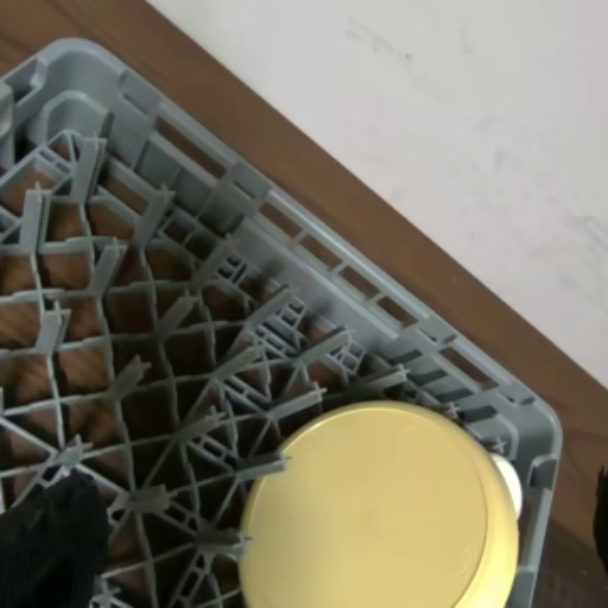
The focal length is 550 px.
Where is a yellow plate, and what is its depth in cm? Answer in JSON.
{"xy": [379, 526], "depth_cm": 33.6}
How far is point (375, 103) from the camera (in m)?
0.519
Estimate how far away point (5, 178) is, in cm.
39.0
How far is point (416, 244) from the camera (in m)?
0.606
